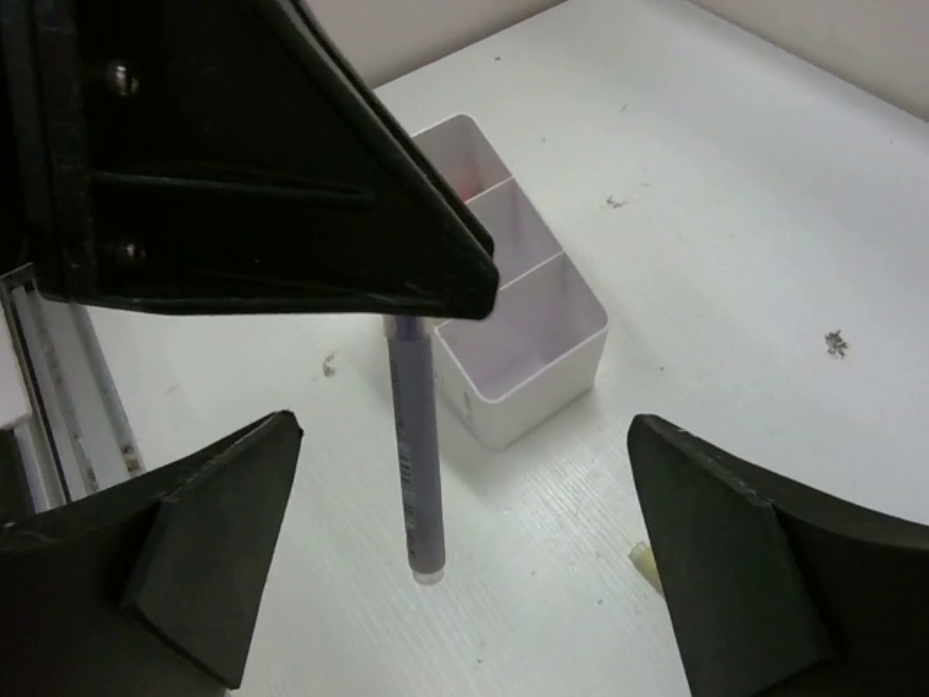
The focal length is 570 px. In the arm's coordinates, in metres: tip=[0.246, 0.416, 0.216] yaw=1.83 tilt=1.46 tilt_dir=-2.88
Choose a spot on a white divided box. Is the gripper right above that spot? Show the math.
White divided box: at (508, 369)
Going straight down, the gripper lands at: (488, 595)
Offset right in the picture ~ 0.017 m
Offset up in the picture ~ 0.143 m
Picture right, in the arm's axes = (cos(yaw), sin(yaw)) = (cos(1.83), sin(1.83)) = (-0.256, 0.967)
Picture up, in the arm's axes = (-sin(yaw), cos(yaw)) = (-0.967, -0.256)
Move = offset right * picture right + offset up * picture up = 0.017 * (-0.256, 0.967) + 0.143 * (-0.967, -0.256) = (-0.143, -0.020) m
New position = tip + move = (0.246, 0.416) + (-0.143, -0.020) = (0.103, 0.396) m
Distance to move = sqrt((-0.143)**2 + (-0.020)**2) = 0.144 m
Lined up (within 0.02 m)? 0.144 >= 0.02, so no
